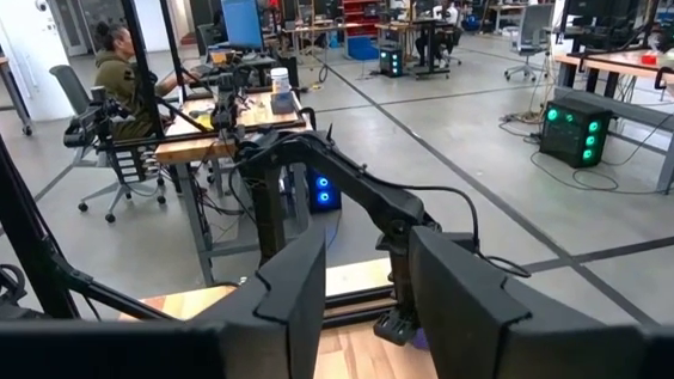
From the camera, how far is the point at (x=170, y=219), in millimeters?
about 2874 mm
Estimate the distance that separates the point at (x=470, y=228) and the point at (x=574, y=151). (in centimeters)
about 146.8 cm
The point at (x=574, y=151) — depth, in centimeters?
about 330.1 cm
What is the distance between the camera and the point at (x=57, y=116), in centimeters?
about 490.1 cm
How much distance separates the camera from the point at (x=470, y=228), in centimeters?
about 259.4 cm
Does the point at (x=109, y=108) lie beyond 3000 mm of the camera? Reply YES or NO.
NO
